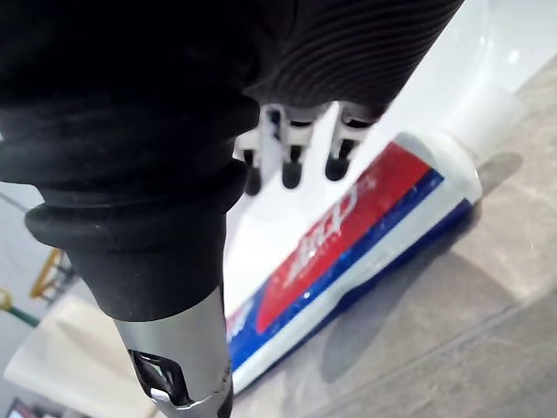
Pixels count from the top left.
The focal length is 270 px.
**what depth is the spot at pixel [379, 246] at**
12.6 centimeters

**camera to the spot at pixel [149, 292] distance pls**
6.7 centimeters

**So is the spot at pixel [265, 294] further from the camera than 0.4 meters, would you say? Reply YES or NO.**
NO

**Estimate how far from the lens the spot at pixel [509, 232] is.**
11.3 centimeters

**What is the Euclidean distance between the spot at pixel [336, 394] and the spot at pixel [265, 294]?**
6.6 centimeters

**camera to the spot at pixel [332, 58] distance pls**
6.7 centimeters

